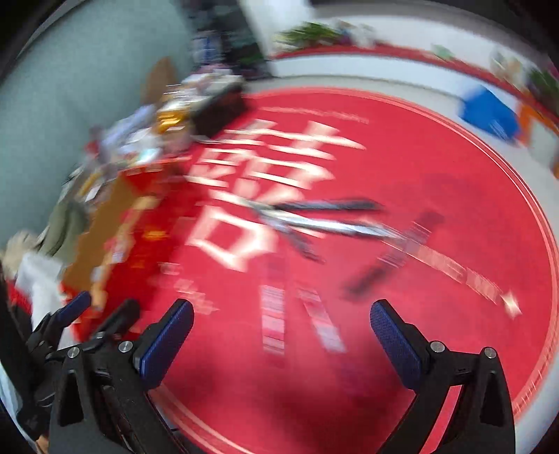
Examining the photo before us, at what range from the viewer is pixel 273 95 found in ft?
1.626

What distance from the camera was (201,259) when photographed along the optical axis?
0.892ft

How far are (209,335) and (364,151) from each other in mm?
318

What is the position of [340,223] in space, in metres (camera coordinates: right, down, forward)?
(0.065, -0.017, 0.231)

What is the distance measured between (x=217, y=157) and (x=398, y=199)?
341 millimetres

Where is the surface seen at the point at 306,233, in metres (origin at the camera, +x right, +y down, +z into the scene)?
(0.028, -0.006, 0.242)

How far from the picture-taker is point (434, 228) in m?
0.192

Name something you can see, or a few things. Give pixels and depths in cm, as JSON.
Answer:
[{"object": "red pens", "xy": [274, 314], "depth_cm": 20.5}]

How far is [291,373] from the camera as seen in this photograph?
170 mm

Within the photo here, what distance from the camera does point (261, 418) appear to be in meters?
0.152

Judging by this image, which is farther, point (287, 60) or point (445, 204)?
point (287, 60)

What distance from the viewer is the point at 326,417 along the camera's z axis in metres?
0.138

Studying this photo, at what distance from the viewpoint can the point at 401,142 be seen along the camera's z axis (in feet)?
0.885

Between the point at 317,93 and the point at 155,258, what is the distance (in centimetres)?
49.4

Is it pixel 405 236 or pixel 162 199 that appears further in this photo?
pixel 162 199

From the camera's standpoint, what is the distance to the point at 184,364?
201 millimetres

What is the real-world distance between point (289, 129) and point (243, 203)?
183mm

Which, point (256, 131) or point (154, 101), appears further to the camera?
point (154, 101)
